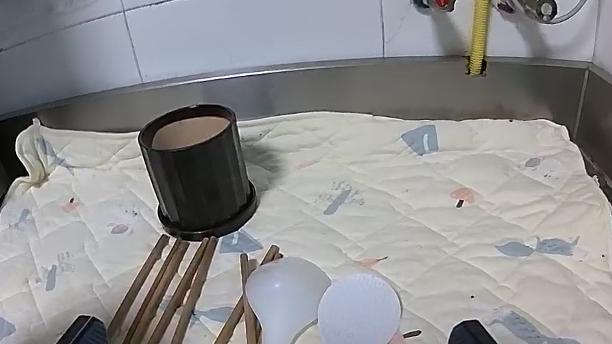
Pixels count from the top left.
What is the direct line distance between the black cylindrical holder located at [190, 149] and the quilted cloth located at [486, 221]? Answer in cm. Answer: approx. 30.3 cm
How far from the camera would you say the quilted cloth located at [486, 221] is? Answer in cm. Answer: approx. 38.2 cm
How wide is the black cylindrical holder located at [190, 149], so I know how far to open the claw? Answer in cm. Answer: approx. 9.5 cm
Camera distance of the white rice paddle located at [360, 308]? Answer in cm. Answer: approx. 32.5 cm
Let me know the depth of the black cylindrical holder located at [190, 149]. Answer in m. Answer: approx. 0.368 m
